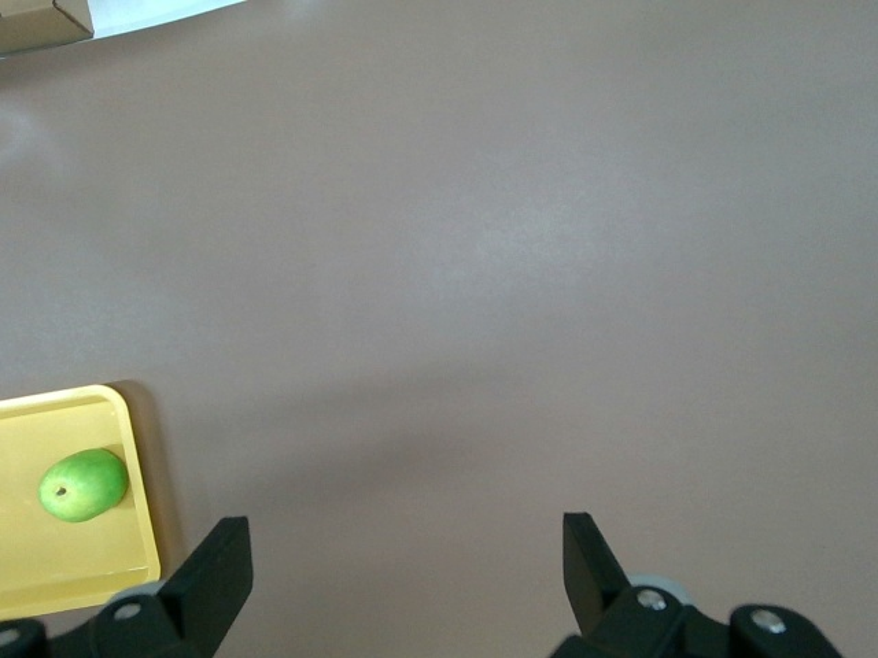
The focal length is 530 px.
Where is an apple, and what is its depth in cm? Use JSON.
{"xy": [81, 484], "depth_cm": 58.5}
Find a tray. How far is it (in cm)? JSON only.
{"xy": [70, 562], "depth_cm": 66.1}
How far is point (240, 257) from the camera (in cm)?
63.7
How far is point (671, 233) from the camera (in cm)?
61.8
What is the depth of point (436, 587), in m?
0.652
